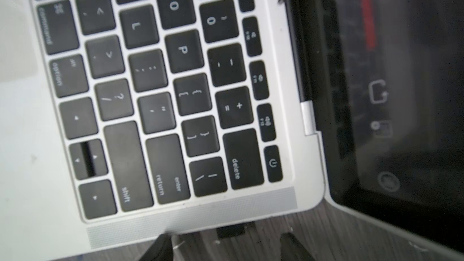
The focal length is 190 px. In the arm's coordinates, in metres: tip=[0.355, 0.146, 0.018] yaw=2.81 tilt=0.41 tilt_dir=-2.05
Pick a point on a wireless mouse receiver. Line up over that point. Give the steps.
Wireless mouse receiver: pixel (230, 231)
Where the gripper would land: (230, 238)
Offset right in the image ≈ 0.000 m
Offset up in the image ≈ 0.003 m
Image right, in the arm's axes = (cos(yaw), sin(yaw)) = (cos(2.81), sin(2.81)) = (-0.946, 0.326)
Image up, in the arm's axes = (-sin(yaw), cos(yaw)) = (-0.326, -0.946)
Move = offset right × image right + offset up × image up = 0.000 × (-0.946, 0.326) + 0.003 × (-0.326, -0.946) = (-0.001, -0.003) m
Goal = tip + move = (0.355, 0.146) + (-0.001, -0.003) = (0.354, 0.143) m
Distance to move = √((-0.001)² + (-0.003)²) = 0.003 m
Already lined up (within 0.02 m)? 0.003 < 0.02, so yes
